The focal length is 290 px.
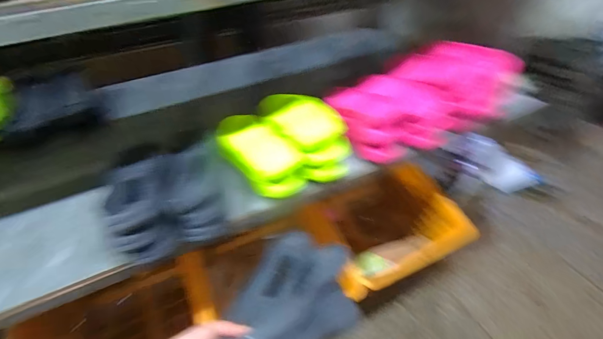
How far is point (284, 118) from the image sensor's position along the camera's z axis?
0.711 metres

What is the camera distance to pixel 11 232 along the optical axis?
0.580 metres

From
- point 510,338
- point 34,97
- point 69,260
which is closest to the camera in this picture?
point 69,260

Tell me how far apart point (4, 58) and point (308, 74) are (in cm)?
115.6

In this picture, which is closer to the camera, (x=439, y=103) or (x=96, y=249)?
(x=96, y=249)

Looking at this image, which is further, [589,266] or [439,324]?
[589,266]

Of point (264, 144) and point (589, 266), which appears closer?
point (264, 144)

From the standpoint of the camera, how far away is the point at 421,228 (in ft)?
4.183

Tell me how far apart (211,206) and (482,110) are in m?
0.646

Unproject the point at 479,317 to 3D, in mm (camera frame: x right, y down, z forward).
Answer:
(840, 698, 1367)

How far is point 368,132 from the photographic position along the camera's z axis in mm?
615

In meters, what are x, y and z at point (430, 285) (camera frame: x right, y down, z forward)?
(0.641, 0.575, 1.434)

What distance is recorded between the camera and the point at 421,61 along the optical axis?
2.553 feet

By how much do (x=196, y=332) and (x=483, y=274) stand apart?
5.250 feet

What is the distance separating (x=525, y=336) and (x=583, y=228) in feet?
2.811

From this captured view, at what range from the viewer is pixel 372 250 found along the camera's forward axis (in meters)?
1.324

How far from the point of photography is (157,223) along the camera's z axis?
48.3 cm

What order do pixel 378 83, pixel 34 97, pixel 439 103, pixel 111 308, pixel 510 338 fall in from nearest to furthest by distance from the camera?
1. pixel 439 103
2. pixel 378 83
3. pixel 34 97
4. pixel 111 308
5. pixel 510 338

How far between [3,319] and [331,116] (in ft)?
2.258

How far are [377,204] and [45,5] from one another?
1458mm

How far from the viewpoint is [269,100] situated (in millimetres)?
777

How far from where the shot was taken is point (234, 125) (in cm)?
72.3

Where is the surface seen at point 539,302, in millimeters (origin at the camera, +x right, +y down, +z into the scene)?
(1184, 665, 1443)
